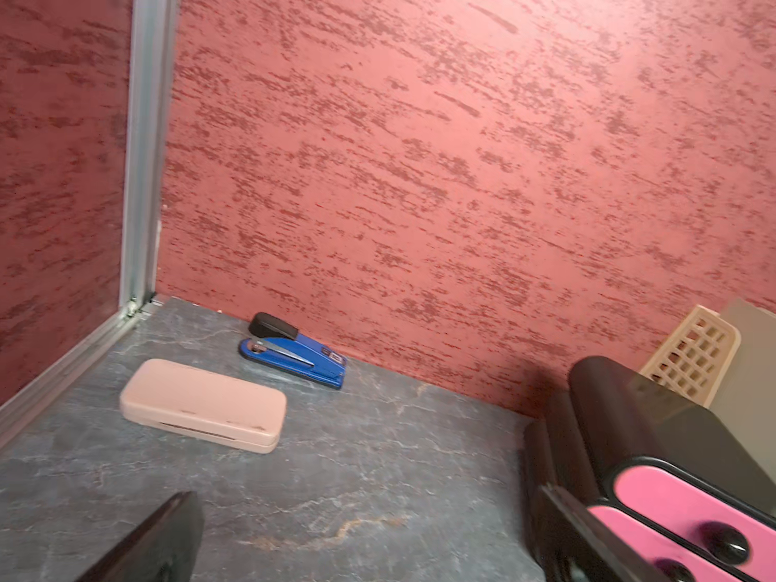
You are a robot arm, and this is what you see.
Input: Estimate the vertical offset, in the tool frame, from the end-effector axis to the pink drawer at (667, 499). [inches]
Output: down by 8.1
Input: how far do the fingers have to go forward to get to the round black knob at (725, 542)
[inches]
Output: 4.7
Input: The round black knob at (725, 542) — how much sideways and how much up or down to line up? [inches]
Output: right by 12.1 / down by 8.5
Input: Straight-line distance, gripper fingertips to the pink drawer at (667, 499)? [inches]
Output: 14.8
